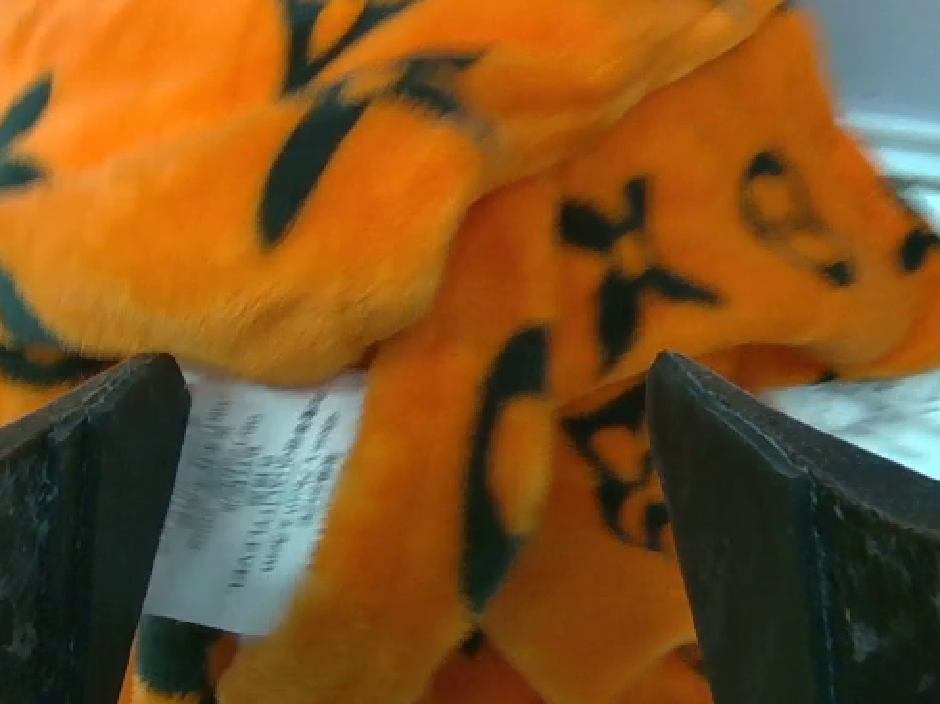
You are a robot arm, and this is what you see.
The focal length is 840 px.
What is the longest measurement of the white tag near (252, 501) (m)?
It comes to about 0.039 meters.
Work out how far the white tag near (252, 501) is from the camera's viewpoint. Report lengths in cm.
About 13.6 centimeters.
